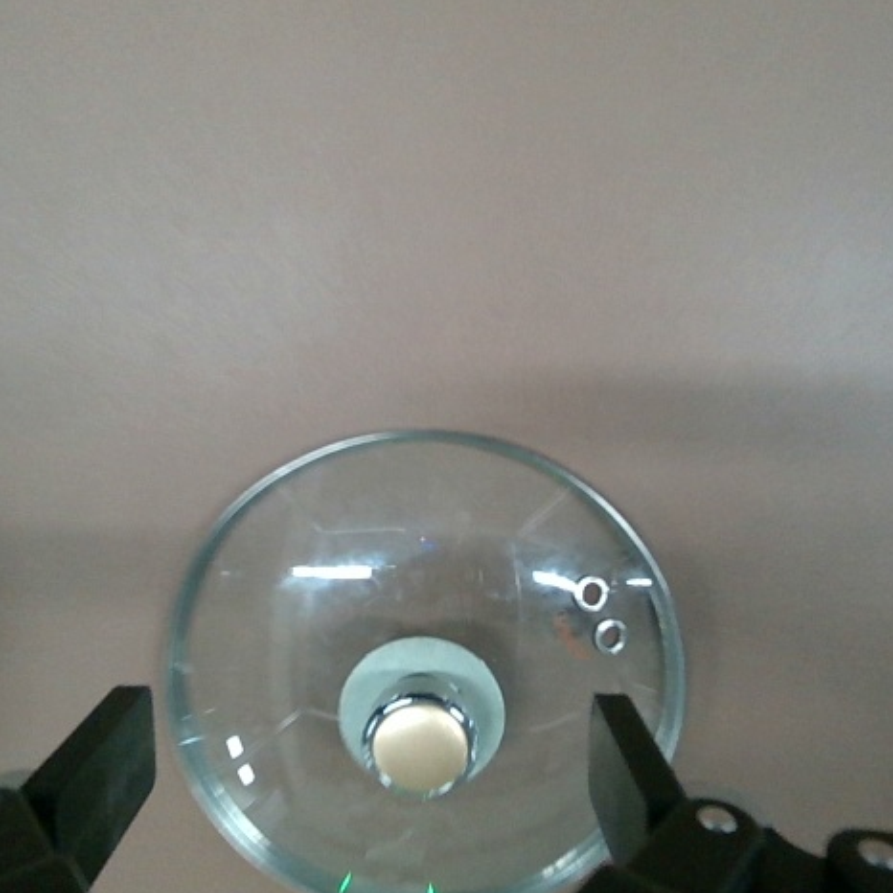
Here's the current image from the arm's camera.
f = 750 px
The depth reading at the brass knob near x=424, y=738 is 28 cm.
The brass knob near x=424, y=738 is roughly 4 cm across.
